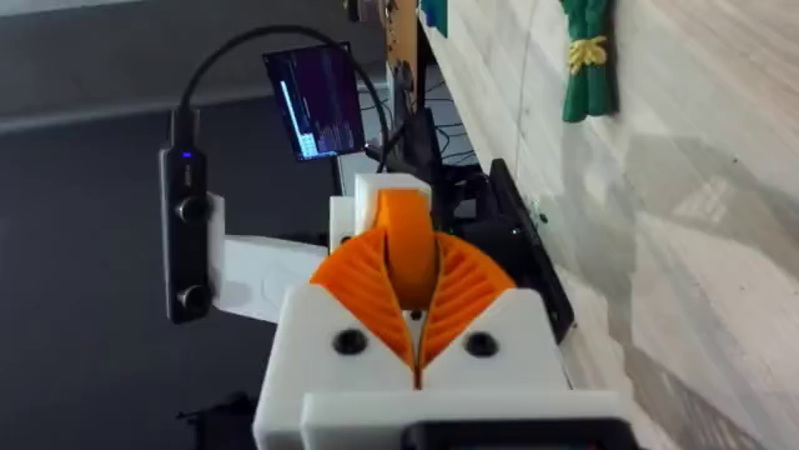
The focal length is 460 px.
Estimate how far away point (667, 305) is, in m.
0.269
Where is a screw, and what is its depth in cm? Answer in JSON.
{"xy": [351, 339], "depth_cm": 14.2}
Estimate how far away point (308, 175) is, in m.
3.330
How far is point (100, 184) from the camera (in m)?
3.214
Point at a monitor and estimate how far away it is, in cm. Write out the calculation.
Position in the image: (312, 74)
Opposite edges: (280, 108), (357, 96)
Span in the image = sqrt((357 - 280)**2 + (108 - 96)**2) = 78 px
Real span ~ 37.0 cm
Depth = focal length * real span / span in the image = 460 * 37.0 / 78 = 218.2 cm
